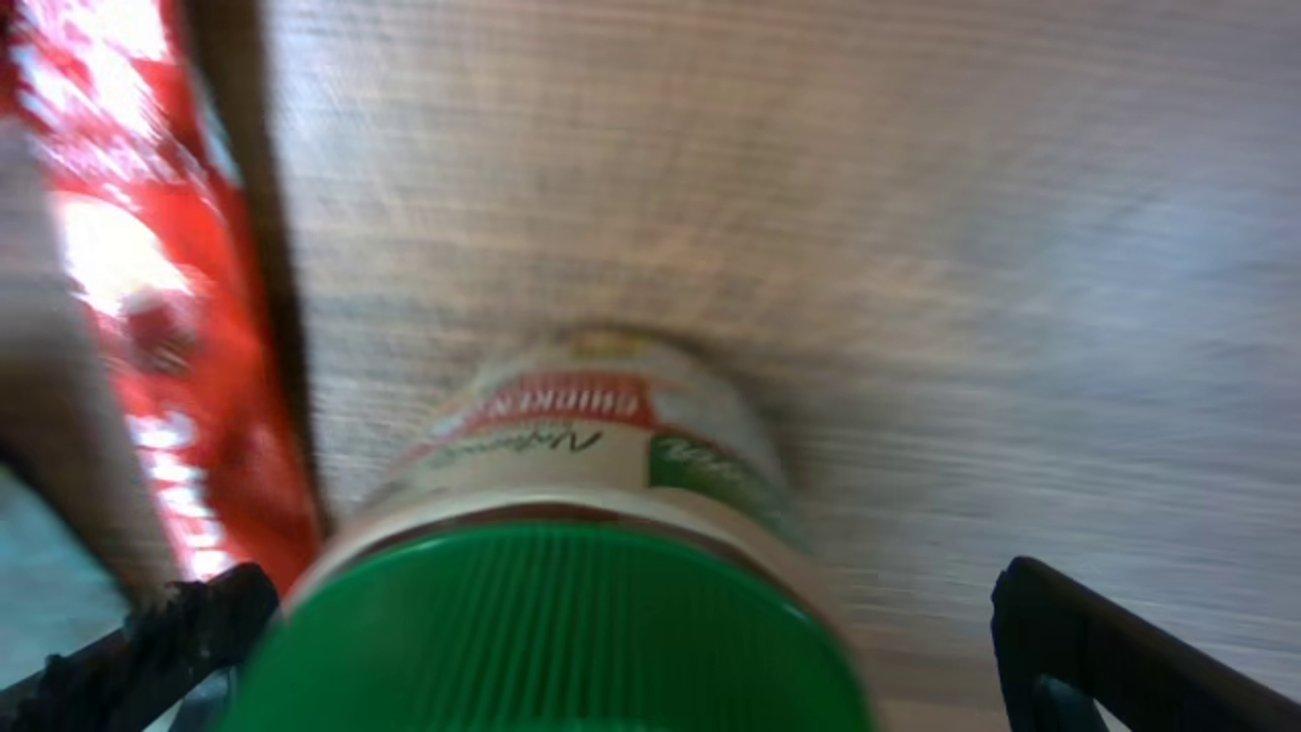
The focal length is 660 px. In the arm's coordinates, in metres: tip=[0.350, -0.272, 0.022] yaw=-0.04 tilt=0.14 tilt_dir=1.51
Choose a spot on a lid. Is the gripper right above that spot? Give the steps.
Lid: pixel (509, 627)
Spot straight below the gripper: (645, 488)
Gap right in the picture: about -0.012 m
Gap up in the picture: about 0.025 m (measured in the arm's xy plane; from this camera angle, the point appears below the landing spot)
Picture right, in the arm's axes = (cos(yaw), sin(yaw)) = (cos(-0.04), sin(-0.04)) = (0.999, -0.040)
Picture up, in the arm's axes = (-sin(yaw), cos(yaw)) = (0.040, 0.999)
Move = gap right * picture right + gap up * picture up = -0.012 * (0.999, -0.040) + 0.025 * (0.040, 0.999) = (-0.011, 0.025) m
New position = tip + move = (0.350, -0.272) + (-0.011, 0.025) = (0.339, -0.247) m
Length of the move = sqrt((-0.011)^2 + 0.025^2) = 0.027 m
Lined up (within 0.02 m)? 0.027 >= 0.02, so no
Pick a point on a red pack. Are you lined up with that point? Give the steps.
Red pack: pixel (147, 204)
Spot straight below the gripper: (645, 488)
Gap right in the picture: about -0.076 m
Gap up in the picture: about 0.053 m
Picture right, in the arm's axes = (cos(yaw), sin(yaw)) = (cos(-0.04), sin(-0.04)) = (0.999, -0.040)
Picture up, in the arm's axes = (-sin(yaw), cos(yaw)) = (0.040, 0.999)
Move = gap right * picture right + gap up * picture up = -0.076 * (0.999, -0.040) + 0.053 * (0.040, 0.999) = (-0.074, 0.056) m
New position = tip + move = (0.350, -0.272) + (-0.074, 0.056) = (0.276, -0.216) m
Length of the move = sqrt((-0.074)^2 + 0.056^2) = 0.093 m
Lined up (within 0.02 m)? 0.093 >= 0.02, so no
